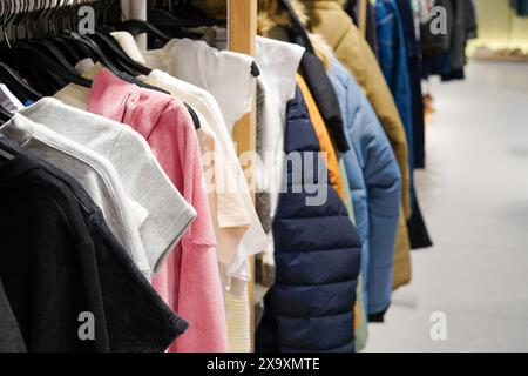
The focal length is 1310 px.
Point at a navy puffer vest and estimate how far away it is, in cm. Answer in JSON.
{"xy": [311, 256], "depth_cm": 304.5}
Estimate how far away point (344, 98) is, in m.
3.27
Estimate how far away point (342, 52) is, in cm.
352.9
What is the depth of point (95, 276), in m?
1.95
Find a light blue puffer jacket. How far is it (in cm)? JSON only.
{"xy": [369, 187], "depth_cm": 351.8}
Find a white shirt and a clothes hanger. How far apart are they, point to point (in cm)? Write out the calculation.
White shirt: at (228, 152), depth ~ 248.1 cm
Clothes hanger: at (119, 54), depth ~ 251.7 cm
Offset across the image ~ 28.3 cm
Depth offset = 251.7 - 248.1 = 3.6 cm
Distance = sqrt(offset across the image**2 + depth offset**2) = sqrt(28.3**2 + 3.6**2) = 28.5 cm
